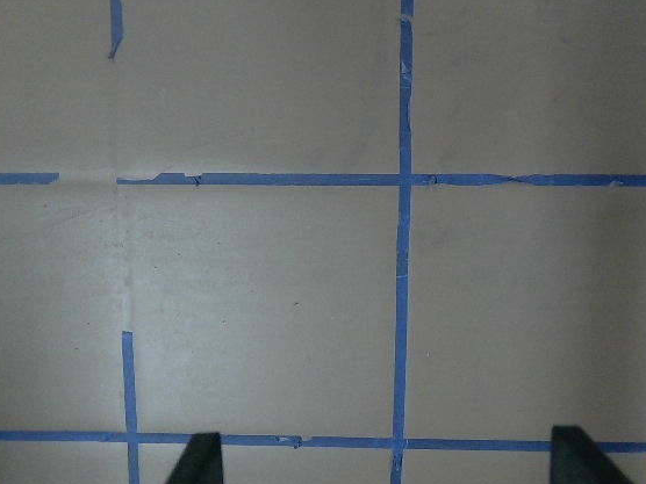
Operator: Give the depth of the surface at (438, 409) relative to the camera. Roughly is fine. Write numbers in words.
Robot: forty-nine centimetres
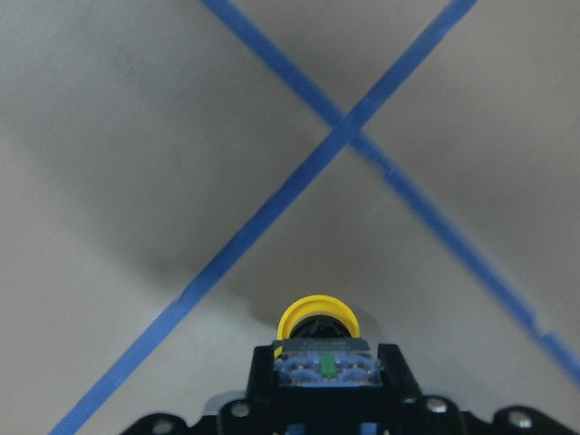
Operator: Give the depth of the surface at (489, 259) relative to the camera. Roughly is fine. Write numbers in words.
Robot: twenty-three centimetres
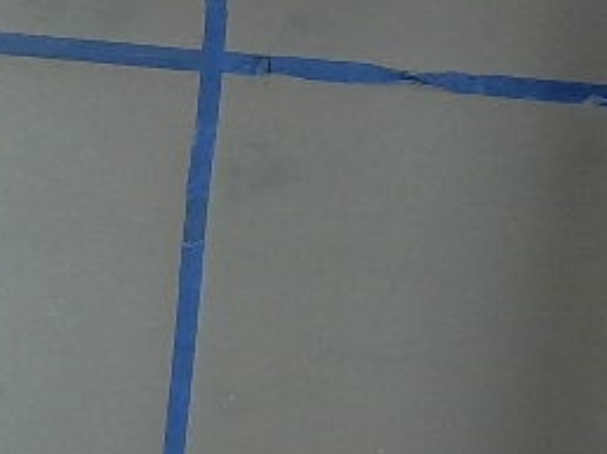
Operator: Give the depth of the surface at (31, 337) relative to the camera. Roughly is fine. Write numbers in words.
Robot: fifty-one centimetres
